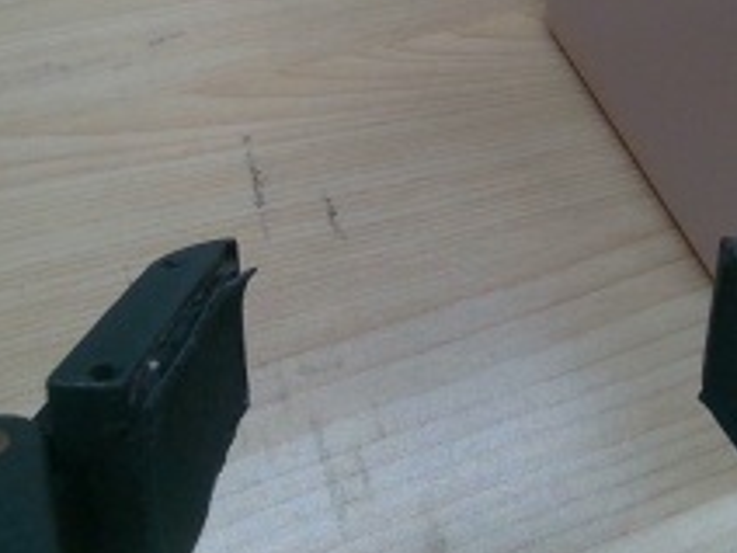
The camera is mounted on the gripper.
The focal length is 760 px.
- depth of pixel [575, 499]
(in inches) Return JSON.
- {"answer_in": 7.5}
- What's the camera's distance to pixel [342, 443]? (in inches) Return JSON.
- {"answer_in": 7.8}
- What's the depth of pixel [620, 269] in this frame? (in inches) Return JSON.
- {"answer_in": 8.7}
